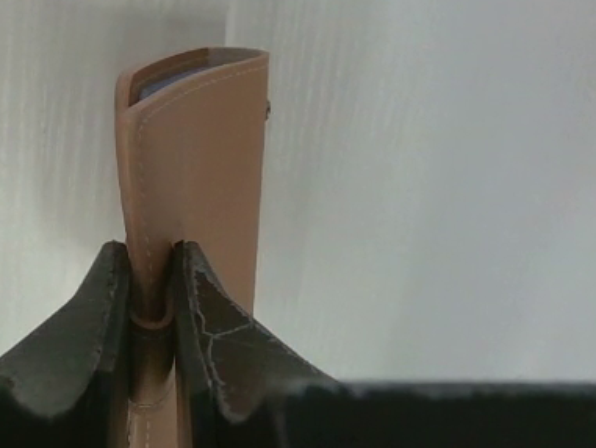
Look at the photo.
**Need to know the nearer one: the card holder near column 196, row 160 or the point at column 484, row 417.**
It looks like the point at column 484, row 417 is nearer.

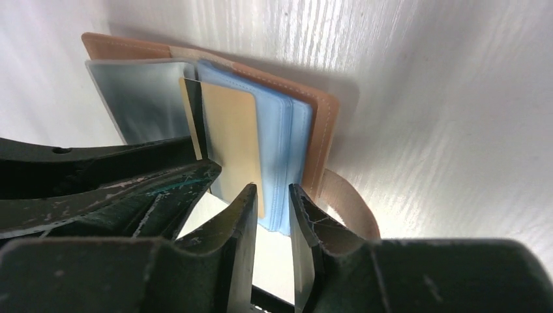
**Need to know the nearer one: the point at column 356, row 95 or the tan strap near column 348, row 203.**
It looks like the point at column 356, row 95 is nearer.

